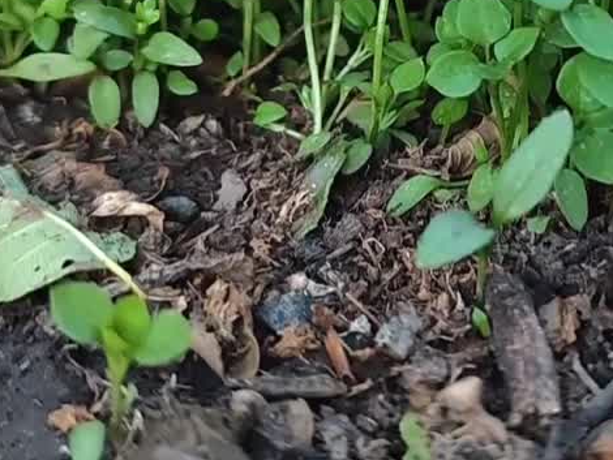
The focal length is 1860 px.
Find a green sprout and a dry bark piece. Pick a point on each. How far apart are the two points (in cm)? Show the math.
Green sprout: pixel (119, 336), depth ≈ 19.7 cm
Dry bark piece: pixel (522, 352), depth ≈ 21.1 cm
Difference in the image plane ≈ 4.3 cm
Depth difference = 21.1 - 19.7 = 1.4 cm
Straight-line distance = sqrt(difference in the image plane^2 + depth difference^2) = sqrt(4.3^2 + 1.4^2) = 4.5 cm
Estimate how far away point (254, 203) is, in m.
0.24
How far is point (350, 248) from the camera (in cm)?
22.8
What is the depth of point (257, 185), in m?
0.24
